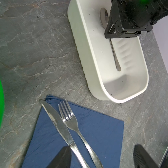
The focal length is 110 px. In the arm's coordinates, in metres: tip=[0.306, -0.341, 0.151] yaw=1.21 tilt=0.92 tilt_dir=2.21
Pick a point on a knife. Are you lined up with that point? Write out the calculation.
Knife: pixel (64, 131)
Going straight down, the gripper lands at: (55, 136)
Error right in the image ≈ 0.017 m
Error up in the image ≈ 0.006 m
Image right, in the arm's axes = (cos(yaw), sin(yaw)) = (cos(1.21), sin(1.21)) = (0.353, 0.936)
Image up, in the arm's axes = (-sin(yaw), cos(yaw)) = (-0.936, 0.353)
Move = error right * image right + error up * image up = 0.017 * (0.353, 0.936) + 0.006 * (-0.936, 0.353) = (0.000, 0.018) m
Target = tip + move = (0.306, -0.341) + (0.000, 0.018) = (0.306, -0.323) m
Length of the move = sqrt(0.000^2 + 0.018^2) = 0.018 m
Lined up (within 0.02 m)? 0.018 < 0.02, so yes
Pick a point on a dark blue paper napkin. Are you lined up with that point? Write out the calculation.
Dark blue paper napkin: pixel (99, 128)
Going straight down, the gripper lands at: (55, 136)
Error right in the image ≈ 0.096 m
Error up in the image ≈ 0.009 m
Image right, in the arm's axes = (cos(yaw), sin(yaw)) = (cos(1.21), sin(1.21)) = (0.353, 0.936)
Image up, in the arm's axes = (-sin(yaw), cos(yaw)) = (-0.936, 0.353)
Move = error right * image right + error up * image up = 0.096 * (0.353, 0.936) + 0.009 * (-0.936, 0.353) = (0.025, 0.093) m
Target = tip + move = (0.306, -0.341) + (0.025, 0.093) = (0.331, -0.248) m
Length of the move = sqrt(0.025^2 + 0.093^2) = 0.096 m
Lined up (within 0.02 m)? 0.096 >= 0.02, so no
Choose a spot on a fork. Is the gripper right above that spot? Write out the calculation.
Fork: pixel (75, 126)
Going straight down, the gripper lands at: (55, 136)
Error right in the image ≈ 0.037 m
Error up in the image ≈ 0.015 m
Image right, in the arm's axes = (cos(yaw), sin(yaw)) = (cos(1.21), sin(1.21)) = (0.353, 0.936)
Image up, in the arm's axes = (-sin(yaw), cos(yaw)) = (-0.936, 0.353)
Move = error right * image right + error up * image up = 0.037 * (0.353, 0.936) + 0.015 * (-0.936, 0.353) = (-0.001, 0.040) m
Target = tip + move = (0.306, -0.341) + (-0.001, 0.040) = (0.305, -0.301) m
Length of the move = sqrt((-0.001)^2 + 0.040^2) = 0.040 m
Lined up (within 0.02 m)? 0.040 >= 0.02, so no
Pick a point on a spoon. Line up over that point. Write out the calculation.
Spoon: pixel (115, 56)
Going straight down, the gripper lands at: (55, 136)
Error right in the image ≈ 0.145 m
Error up in the image ≈ 0.193 m
Image right, in the arm's axes = (cos(yaw), sin(yaw)) = (cos(1.21), sin(1.21)) = (0.353, 0.936)
Image up, in the arm's axes = (-sin(yaw), cos(yaw)) = (-0.936, 0.353)
Move = error right * image right + error up * image up = 0.145 * (0.353, 0.936) + 0.193 * (-0.936, 0.353) = (-0.129, 0.204) m
Target = tip + move = (0.306, -0.341) + (-0.129, 0.204) = (0.177, -0.137) m
Length of the move = sqrt((-0.129)^2 + 0.204^2) = 0.241 m
Lined up to begin with (within 0.02 m)? 0.241 >= 0.02, so no
